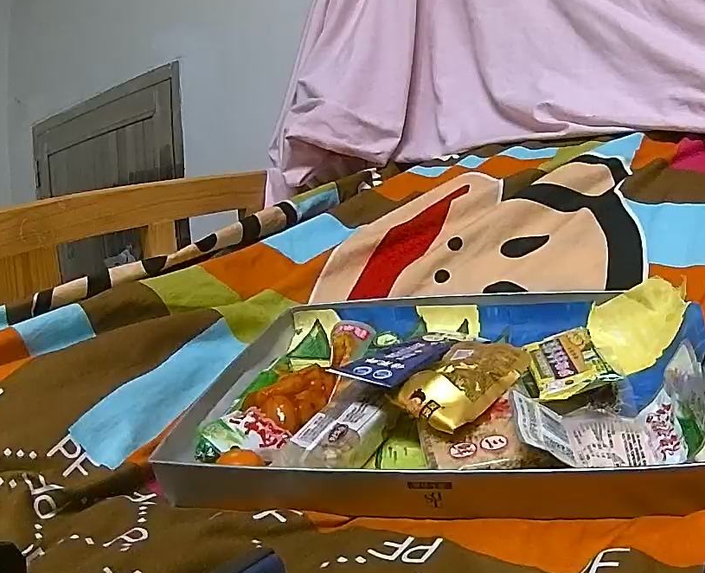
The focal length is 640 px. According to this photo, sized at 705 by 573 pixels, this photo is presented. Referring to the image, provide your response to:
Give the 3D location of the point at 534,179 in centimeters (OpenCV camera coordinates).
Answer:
(18.6, -11.6, 65.9)

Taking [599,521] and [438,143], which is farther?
[438,143]

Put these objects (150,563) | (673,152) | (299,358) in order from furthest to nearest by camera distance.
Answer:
(673,152), (299,358), (150,563)

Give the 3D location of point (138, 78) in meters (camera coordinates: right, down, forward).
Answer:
(-0.633, -0.609, 1.743)

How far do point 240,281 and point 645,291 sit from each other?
1.250ft

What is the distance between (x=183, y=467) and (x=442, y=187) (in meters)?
0.446

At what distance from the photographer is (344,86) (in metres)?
0.977

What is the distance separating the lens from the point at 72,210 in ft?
2.410

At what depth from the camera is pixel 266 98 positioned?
144.9 cm

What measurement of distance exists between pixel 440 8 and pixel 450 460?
2.818 feet

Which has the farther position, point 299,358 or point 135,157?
point 135,157

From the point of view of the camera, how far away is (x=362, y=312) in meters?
0.574

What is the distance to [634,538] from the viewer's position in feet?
0.837

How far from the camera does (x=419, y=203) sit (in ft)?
2.245

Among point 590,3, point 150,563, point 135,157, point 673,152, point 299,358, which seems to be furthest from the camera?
point 135,157

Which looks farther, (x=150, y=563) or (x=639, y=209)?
(x=639, y=209)

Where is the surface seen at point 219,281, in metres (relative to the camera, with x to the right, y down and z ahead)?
(-0.132, -0.007, 0.636)

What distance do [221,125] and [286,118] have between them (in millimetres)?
604

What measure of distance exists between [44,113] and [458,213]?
1998 millimetres

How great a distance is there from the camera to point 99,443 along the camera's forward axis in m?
0.418

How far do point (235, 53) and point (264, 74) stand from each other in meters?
0.122

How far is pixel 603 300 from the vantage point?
19.82 inches

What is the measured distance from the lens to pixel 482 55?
0.915 m
